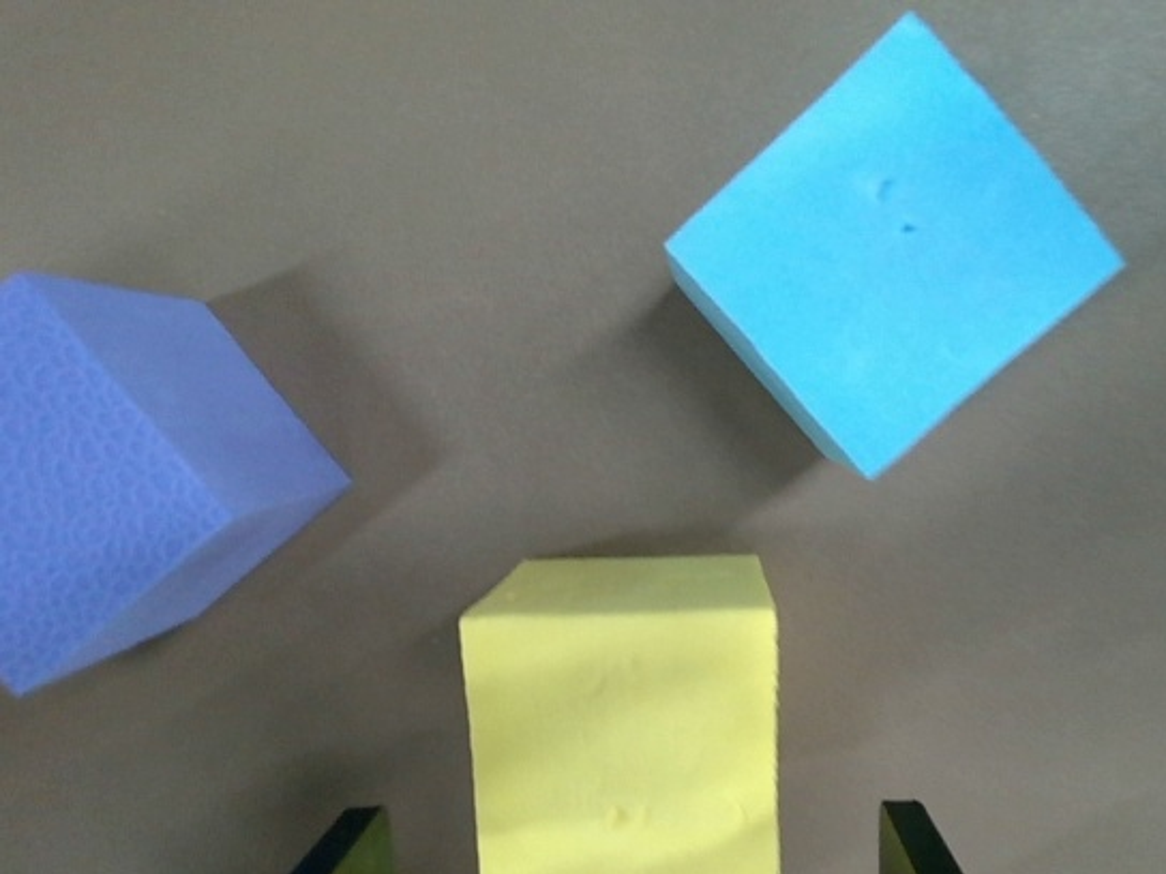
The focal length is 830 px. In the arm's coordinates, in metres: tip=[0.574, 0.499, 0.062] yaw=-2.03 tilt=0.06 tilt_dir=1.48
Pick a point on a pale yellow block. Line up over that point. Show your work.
Pale yellow block: at (622, 673)
Going straight down, the gripper lands at: (637, 815)
Gap right in the picture: about -0.002 m
Gap up in the picture: about 0.029 m
Picture right, in the arm's axes = (cos(yaw), sin(yaw)) = (cos(-2.03), sin(-2.03)) = (-0.443, -0.896)
Picture up, in the arm's axes = (-sin(yaw), cos(yaw)) = (0.896, -0.443)
Move = gap right * picture right + gap up * picture up = -0.002 * (-0.443, -0.896) + 0.029 * (0.896, -0.443) = (0.027, -0.011) m
Target = tip + move = (0.574, 0.499) + (0.027, -0.011) = (0.601, 0.488) m
Length of the move = sqrt(0.027^2 + (-0.011)^2) = 0.029 m
Already lined up (within 0.02 m)? 0.029 >= 0.02, so no
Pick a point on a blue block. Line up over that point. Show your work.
Blue block: at (888, 255)
Going straight down, the gripper lands at: (637, 815)
Gap right in the picture: about 0.047 m
Gap up in the picture: about 0.108 m
Picture right, in the arm's axes = (cos(yaw), sin(yaw)) = (cos(-2.03), sin(-2.03)) = (-0.443, -0.896)
Picture up, in the arm's axes = (-sin(yaw), cos(yaw)) = (0.896, -0.443)
Move = gap right * picture right + gap up * picture up = 0.047 * (-0.443, -0.896) + 0.108 * (0.896, -0.443) = (0.076, -0.090) m
Target = tip + move = (0.574, 0.499) + (0.076, -0.090) = (0.650, 0.409) m
Length of the move = sqrt(0.076^2 + (-0.090)^2) = 0.118 m
Already lined up (within 0.02 m)? 0.118 >= 0.02, so no
